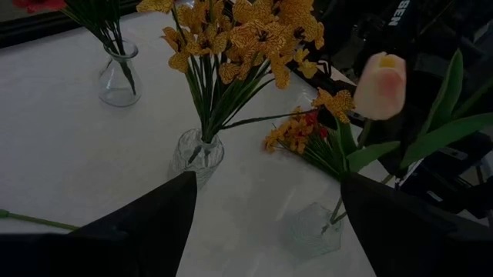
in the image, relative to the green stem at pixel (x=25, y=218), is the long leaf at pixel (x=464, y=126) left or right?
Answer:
right
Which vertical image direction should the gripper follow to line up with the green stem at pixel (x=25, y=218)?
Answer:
down
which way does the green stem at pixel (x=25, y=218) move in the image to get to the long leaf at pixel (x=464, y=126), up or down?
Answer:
up
